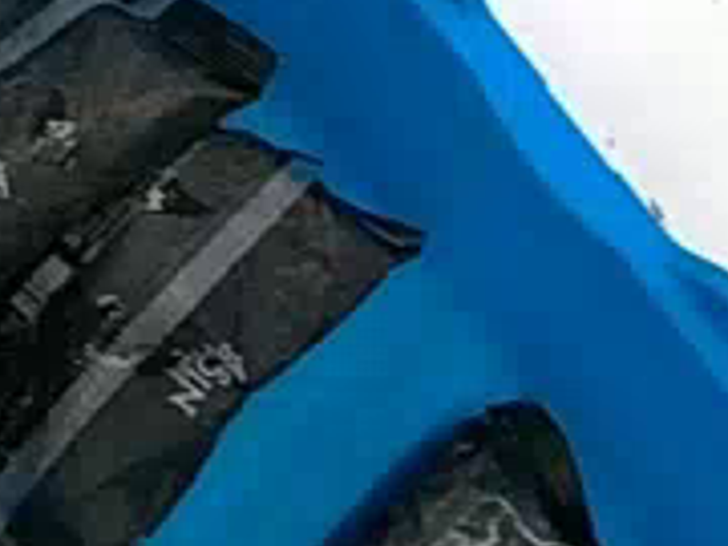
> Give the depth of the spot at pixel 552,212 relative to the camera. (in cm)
The camera is 20.5cm from the spot at pixel 552,212.
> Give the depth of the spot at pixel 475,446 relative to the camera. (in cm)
The camera is 23.2cm from the spot at pixel 475,446.
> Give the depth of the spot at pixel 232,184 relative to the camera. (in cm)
The camera is 20.5cm from the spot at pixel 232,184.
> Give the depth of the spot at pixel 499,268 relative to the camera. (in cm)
The camera is 23.2cm from the spot at pixel 499,268.
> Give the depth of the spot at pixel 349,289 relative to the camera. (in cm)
The camera is 22.0cm from the spot at pixel 349,289.
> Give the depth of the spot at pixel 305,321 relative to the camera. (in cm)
The camera is 21.6cm from the spot at pixel 305,321.
